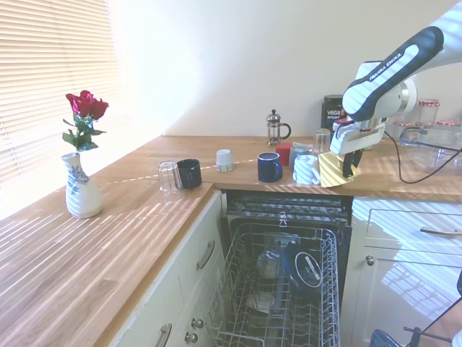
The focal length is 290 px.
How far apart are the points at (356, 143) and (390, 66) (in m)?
0.29
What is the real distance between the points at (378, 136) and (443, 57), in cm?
38.9
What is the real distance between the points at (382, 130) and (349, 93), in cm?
27.3
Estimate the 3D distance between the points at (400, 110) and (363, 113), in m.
0.10
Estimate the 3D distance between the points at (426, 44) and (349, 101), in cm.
19.2
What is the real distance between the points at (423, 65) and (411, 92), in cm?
15.0
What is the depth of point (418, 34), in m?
0.53
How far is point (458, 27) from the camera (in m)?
0.49
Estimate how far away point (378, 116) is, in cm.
68.9
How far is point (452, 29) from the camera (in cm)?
49.8
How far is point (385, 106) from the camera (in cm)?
67.2
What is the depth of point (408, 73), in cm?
56.4
